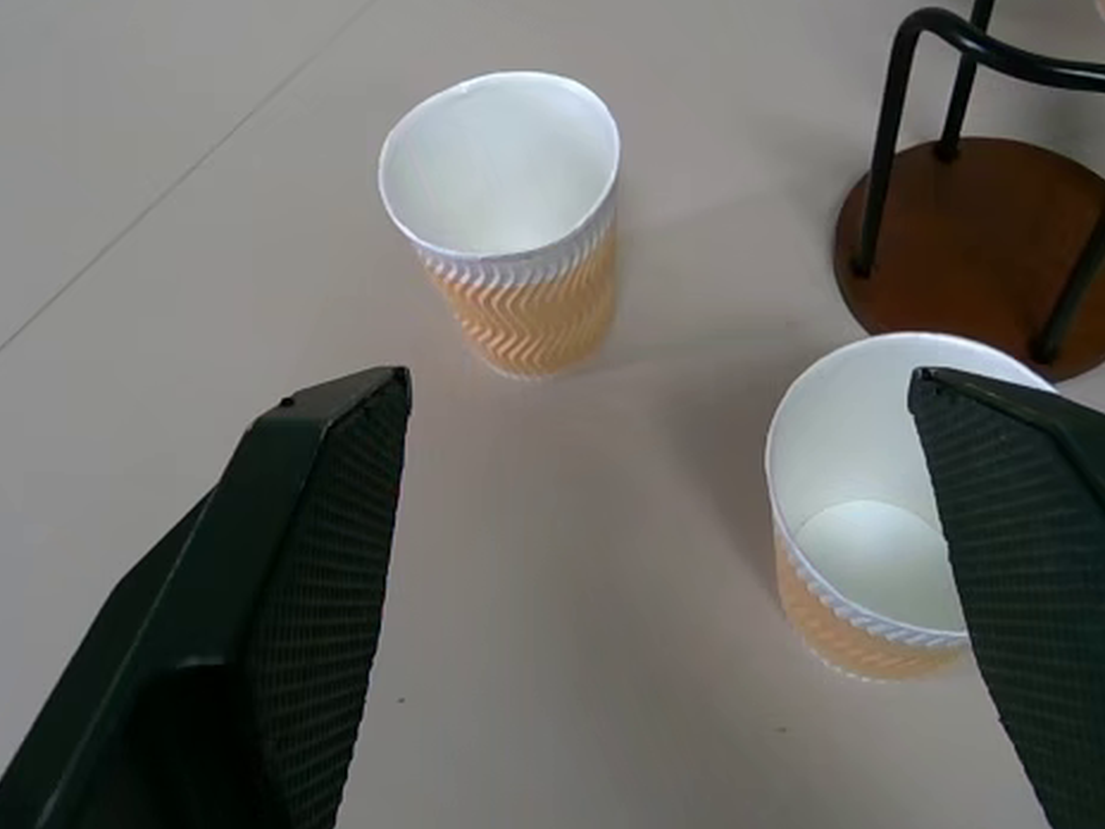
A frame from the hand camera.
Am I right that the cup seen at (496, 177) is wider than 30 mm? Write 1 for yes and 0 for no.
Answer:
1
The cup seen at (496, 177) — depth? No need to be exact. Answer in a sentence.
Answer:
Seen from the camera, the cup seen at (496, 177) lies at a depth of 319 mm.
What's your best estimate of how long the cup seen at (496, 177) is? No need to be exact. Answer in a sentence.
Answer:
The length of the cup seen at (496, 177) is about 103 mm.
